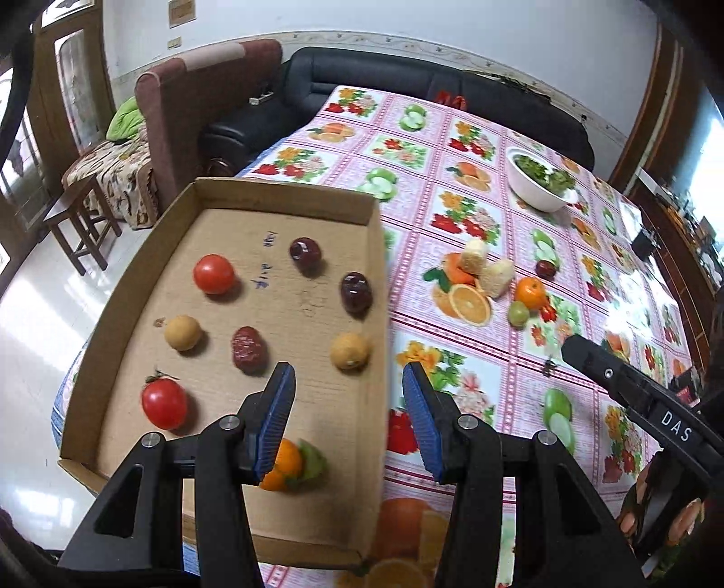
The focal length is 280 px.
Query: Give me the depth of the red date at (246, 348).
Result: Roughly 17.4 cm
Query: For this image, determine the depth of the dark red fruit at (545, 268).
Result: Roughly 27.2 cm
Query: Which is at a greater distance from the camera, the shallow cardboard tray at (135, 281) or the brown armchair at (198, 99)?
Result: The brown armchair
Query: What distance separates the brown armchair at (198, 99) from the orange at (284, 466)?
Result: Roughly 142.9 cm
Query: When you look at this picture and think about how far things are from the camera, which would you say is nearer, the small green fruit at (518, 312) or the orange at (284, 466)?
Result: The orange
